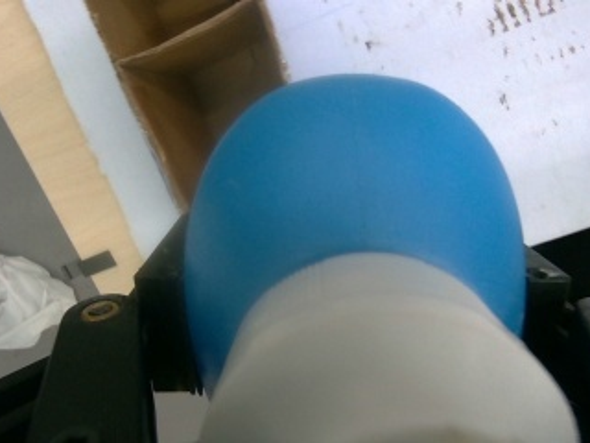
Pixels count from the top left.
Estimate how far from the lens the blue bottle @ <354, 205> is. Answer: around 3.0 in
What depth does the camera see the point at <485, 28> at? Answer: around 15.0 in
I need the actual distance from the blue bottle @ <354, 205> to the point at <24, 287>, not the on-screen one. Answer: around 54.9 in
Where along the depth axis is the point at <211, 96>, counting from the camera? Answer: around 15.8 in
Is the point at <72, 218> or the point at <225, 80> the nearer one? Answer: the point at <225, 80>
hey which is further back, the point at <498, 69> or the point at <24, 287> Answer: the point at <24, 287>
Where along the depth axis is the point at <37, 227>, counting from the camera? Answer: around 46.0 in
